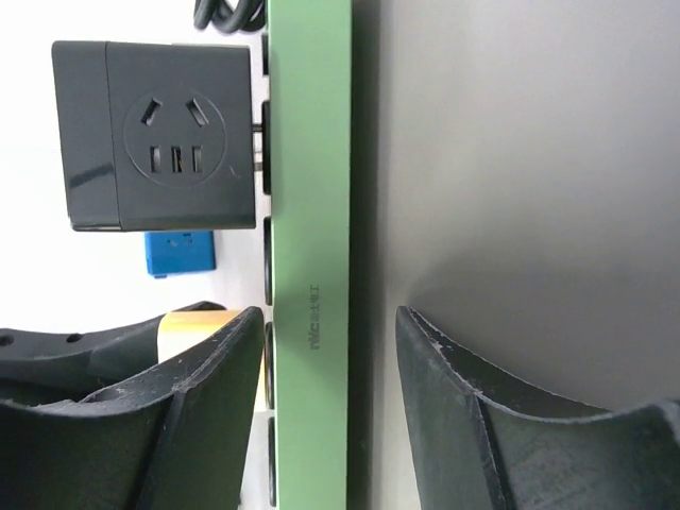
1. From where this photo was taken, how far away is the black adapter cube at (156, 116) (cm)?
12.2 centimetres, roughly.
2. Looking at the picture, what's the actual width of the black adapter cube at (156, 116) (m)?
Approximately 0.054 metres.
